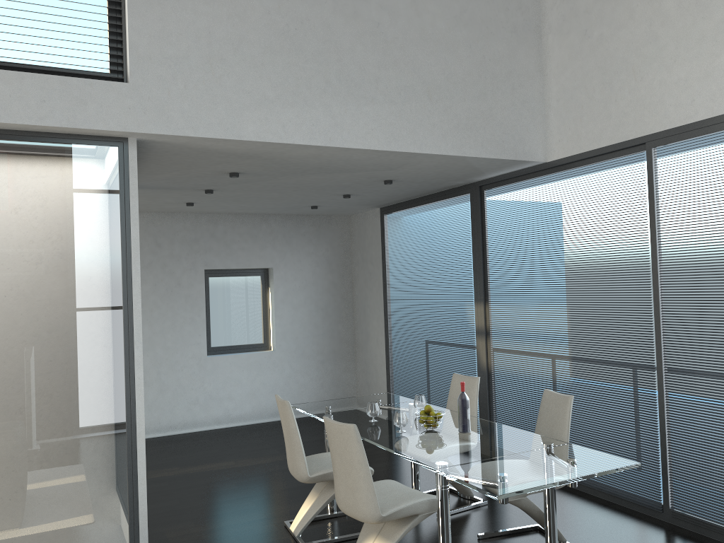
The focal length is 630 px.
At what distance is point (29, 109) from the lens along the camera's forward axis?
3.57m

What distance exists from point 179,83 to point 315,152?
3.51 feet

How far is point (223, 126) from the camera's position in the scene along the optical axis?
4.07 m

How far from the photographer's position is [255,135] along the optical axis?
416cm

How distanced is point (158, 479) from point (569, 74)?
504 centimetres

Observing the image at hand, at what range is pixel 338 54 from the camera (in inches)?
176

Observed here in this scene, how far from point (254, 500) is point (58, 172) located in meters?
2.96

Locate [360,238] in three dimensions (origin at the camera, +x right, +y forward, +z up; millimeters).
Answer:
(-24, 8504, 446)

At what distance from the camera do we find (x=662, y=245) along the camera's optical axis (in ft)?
14.2

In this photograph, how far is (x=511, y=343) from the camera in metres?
5.81

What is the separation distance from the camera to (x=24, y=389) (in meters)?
3.64

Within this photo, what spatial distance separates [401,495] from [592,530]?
4.93 ft

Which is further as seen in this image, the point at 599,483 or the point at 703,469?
the point at 599,483

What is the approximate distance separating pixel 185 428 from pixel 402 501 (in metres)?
4.82

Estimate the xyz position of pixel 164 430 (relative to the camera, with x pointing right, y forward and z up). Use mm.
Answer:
(-2385, 7567, -1924)

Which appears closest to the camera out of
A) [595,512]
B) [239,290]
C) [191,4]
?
[191,4]

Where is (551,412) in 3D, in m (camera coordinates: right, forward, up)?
(1.25, 4.11, -0.93)

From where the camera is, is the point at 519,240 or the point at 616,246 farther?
the point at 519,240

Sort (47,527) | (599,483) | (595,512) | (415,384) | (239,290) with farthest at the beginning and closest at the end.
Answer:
1. (239,290)
2. (415,384)
3. (599,483)
4. (595,512)
5. (47,527)

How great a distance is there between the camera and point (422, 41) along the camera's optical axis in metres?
4.78

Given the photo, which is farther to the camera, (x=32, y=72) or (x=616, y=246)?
(x=616, y=246)

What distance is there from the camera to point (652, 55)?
14.3 ft

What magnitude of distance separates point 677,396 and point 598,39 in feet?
8.82
